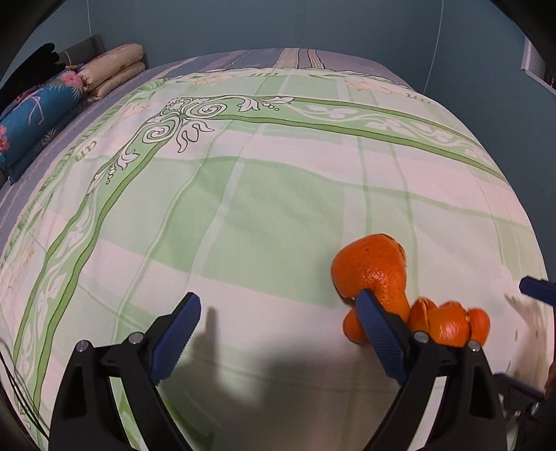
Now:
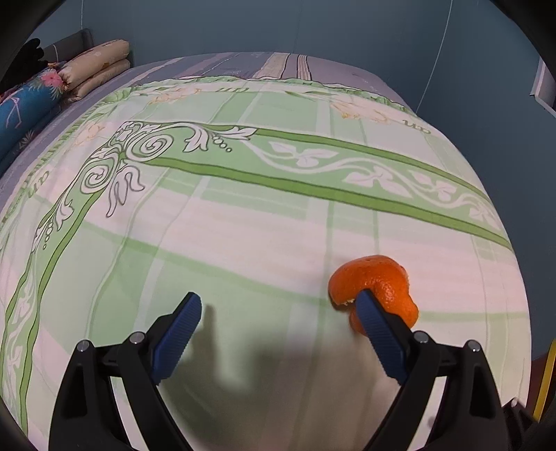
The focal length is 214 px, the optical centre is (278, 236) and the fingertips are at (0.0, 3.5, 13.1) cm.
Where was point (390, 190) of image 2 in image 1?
[399, 132]
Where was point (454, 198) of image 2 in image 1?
[451, 141]
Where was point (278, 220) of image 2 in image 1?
[324, 144]
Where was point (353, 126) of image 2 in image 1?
[367, 96]
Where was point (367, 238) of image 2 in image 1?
[388, 157]
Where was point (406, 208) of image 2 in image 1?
[413, 143]
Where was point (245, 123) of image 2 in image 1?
[284, 94]
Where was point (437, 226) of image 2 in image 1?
[439, 155]
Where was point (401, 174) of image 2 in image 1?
[407, 124]
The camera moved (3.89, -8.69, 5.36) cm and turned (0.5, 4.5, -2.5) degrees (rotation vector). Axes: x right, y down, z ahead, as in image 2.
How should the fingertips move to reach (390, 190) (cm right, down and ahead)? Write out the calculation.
Same point in image 1: (399, 132)
Lens distortion: too large to triangulate
Estimated depth ≈ 19.5 cm
Right of the camera ≈ 11.5 cm
Down from the camera ≈ -4.6 cm
From the fingertips = (right, down, depth) - fingertips = (11.5, -4.6, 19.5) - (0.0, 3.5, 13.1) = (11.5, -8.1, 6.4) cm
If I closed now, would that point be between the fingertips? no
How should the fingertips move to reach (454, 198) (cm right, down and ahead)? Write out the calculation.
Same point in image 1: (451, 141)
Lens distortion: too large to triangulate
Estimated depth ≈ 19.3 cm
Right of the camera ≈ 21.7 cm
Down from the camera ≈ -4.6 cm
From the fingertips = (right, down, depth) - fingertips = (21.7, -4.6, 19.3) - (0.0, 3.5, 13.1) = (21.7, -8.1, 6.2) cm
If I closed now, would that point be between the fingertips? no
